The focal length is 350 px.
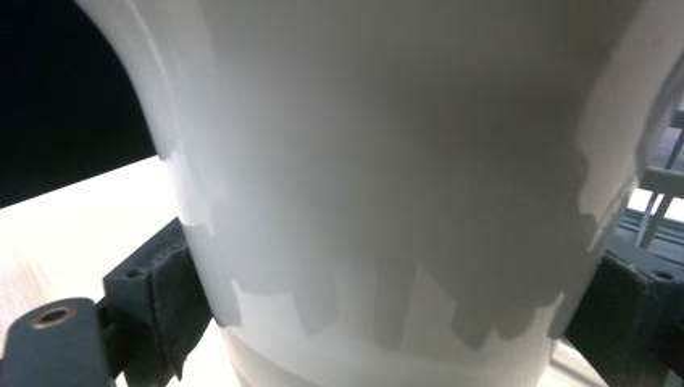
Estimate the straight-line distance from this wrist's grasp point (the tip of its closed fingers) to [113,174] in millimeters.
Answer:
393

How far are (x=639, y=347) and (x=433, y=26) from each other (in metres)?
0.072

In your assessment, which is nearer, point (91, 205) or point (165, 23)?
point (165, 23)

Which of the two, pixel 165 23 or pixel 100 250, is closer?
pixel 165 23

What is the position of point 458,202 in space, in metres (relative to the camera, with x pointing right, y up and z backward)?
(0.015, -0.001, -0.045)

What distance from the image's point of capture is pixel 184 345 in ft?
0.238

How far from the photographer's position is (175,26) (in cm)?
4.1

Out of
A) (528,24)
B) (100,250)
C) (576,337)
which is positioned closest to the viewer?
(528,24)

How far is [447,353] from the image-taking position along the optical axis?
0.060 meters

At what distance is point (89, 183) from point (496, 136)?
17.93 inches

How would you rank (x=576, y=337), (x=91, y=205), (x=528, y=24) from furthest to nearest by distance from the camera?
(x=91, y=205), (x=576, y=337), (x=528, y=24)

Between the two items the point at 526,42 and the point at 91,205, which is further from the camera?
the point at 91,205

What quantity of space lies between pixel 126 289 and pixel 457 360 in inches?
2.36

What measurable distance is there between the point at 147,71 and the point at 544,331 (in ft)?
0.258

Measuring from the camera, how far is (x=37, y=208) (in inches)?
13.55

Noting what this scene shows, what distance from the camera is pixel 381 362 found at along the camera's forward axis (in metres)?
0.061

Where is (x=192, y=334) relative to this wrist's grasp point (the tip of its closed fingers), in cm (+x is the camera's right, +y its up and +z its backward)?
(-4.1, -2.4, 3.7)

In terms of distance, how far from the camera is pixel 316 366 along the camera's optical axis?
0.064m

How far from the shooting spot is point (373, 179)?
4.4 cm

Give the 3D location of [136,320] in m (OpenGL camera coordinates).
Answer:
(-0.037, -0.023, -0.064)

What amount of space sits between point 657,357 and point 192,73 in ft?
0.304

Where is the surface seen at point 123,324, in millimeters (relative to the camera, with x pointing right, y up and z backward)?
(-40, -24, -64)

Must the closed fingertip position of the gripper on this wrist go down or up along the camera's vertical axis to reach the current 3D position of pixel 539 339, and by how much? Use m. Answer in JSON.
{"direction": "down", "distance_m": 0.021}

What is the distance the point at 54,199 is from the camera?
14.16 inches

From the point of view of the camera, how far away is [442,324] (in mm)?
56

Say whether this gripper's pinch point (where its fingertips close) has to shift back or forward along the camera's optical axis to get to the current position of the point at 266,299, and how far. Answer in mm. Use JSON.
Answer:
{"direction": "back", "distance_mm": 53}

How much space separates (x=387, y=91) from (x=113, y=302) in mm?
61
